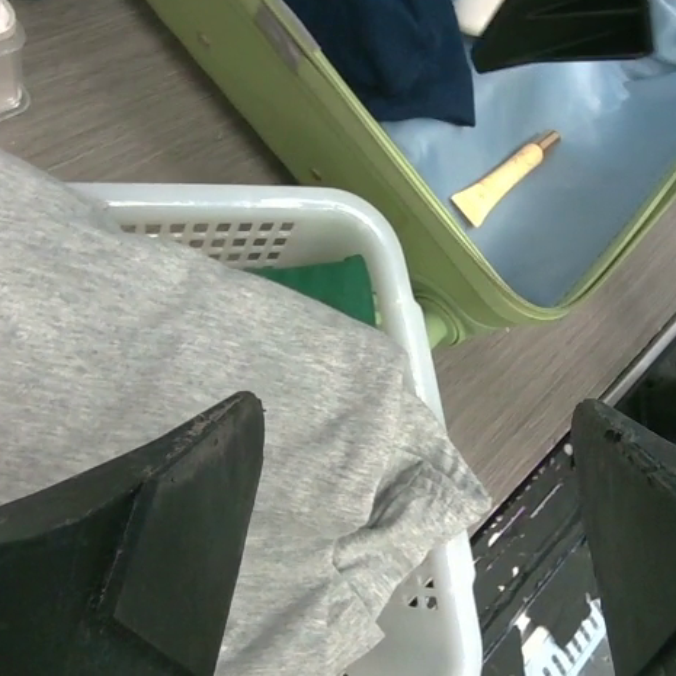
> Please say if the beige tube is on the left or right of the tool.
right
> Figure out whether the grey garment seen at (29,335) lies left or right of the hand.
Confirmed: left.
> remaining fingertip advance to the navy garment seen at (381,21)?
33.0 cm along the approach axis.
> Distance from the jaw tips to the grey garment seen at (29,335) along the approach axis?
5.0 cm in the pointing direction.
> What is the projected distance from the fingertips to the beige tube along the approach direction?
30.5 cm in the pointing direction.
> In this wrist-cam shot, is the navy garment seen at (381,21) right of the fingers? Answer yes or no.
No
